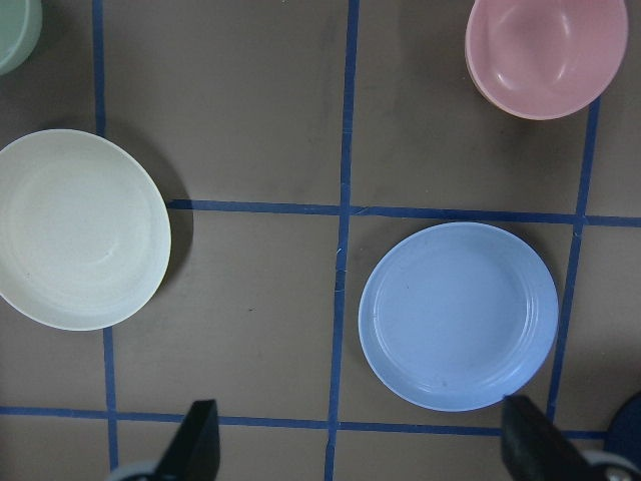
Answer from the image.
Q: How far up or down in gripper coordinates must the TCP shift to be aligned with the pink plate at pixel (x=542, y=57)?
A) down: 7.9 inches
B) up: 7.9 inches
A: B
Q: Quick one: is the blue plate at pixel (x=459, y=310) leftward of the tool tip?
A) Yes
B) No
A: B
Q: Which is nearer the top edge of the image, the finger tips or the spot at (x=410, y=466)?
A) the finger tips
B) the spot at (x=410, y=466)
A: A
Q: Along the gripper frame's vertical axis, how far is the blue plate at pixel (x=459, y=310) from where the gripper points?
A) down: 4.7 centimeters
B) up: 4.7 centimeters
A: A
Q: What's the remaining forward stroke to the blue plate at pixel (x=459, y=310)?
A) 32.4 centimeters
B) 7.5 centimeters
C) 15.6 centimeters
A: A
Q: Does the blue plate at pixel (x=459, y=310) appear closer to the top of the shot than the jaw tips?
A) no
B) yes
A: B
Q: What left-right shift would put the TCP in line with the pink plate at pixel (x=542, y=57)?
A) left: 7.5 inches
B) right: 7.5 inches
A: B
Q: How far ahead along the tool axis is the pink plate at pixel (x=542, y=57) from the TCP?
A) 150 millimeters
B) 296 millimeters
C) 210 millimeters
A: B
